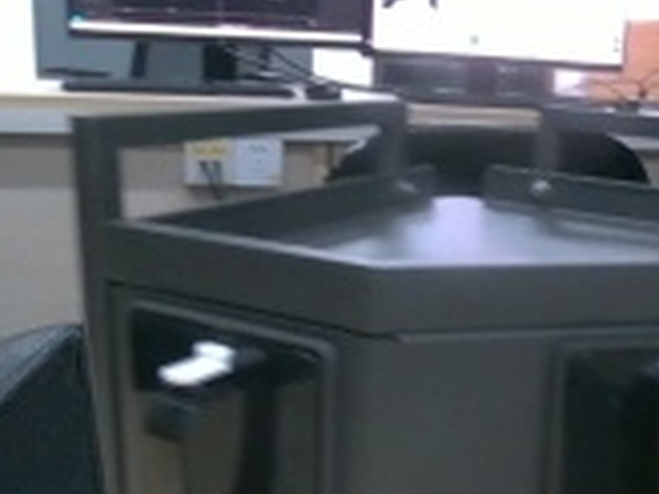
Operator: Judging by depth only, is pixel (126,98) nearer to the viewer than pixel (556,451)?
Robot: No.
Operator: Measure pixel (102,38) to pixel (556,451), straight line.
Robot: Approximately 1.78 meters.
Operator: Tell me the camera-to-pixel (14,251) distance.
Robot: Approximately 1.64 meters.
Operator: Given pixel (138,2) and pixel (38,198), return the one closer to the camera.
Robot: Pixel (38,198).
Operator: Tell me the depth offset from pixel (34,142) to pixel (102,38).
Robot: Approximately 0.28 meters.
